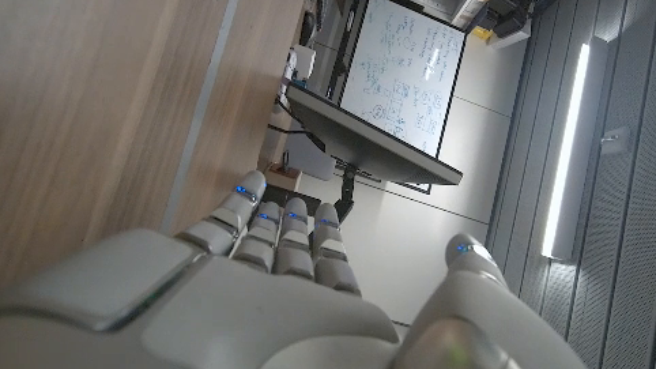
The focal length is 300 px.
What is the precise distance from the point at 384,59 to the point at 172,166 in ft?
5.527

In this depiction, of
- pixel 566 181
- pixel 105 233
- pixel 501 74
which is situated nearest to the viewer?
pixel 105 233

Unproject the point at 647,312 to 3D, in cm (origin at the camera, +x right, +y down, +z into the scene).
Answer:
(131.5, 48.6, 108.6)

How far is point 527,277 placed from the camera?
5.742ft

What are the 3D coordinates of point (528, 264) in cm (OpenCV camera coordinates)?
(127.0, 46.9, 175.9)

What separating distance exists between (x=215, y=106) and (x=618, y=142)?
1.776m

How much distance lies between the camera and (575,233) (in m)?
1.463

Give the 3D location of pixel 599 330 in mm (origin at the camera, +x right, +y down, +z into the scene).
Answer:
(1269, 629, 1252)

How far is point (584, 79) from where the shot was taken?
1436 mm

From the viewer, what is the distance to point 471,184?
2.227 metres

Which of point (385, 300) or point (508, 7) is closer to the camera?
point (508, 7)

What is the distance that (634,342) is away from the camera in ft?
3.632

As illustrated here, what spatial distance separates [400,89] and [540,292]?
137.9 cm

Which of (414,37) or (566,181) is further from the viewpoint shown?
(414,37)

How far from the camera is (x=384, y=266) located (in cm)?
219.6

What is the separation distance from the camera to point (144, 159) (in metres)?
0.213

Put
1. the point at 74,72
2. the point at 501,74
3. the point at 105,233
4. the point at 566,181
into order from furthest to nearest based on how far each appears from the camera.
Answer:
the point at 501,74 > the point at 566,181 > the point at 105,233 > the point at 74,72

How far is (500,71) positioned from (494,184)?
2.491 ft

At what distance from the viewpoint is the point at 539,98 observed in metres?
1.885

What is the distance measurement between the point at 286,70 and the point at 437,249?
1.907 meters

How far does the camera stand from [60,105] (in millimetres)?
144

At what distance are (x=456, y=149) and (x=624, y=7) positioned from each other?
3.578 feet

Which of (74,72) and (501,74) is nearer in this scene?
(74,72)
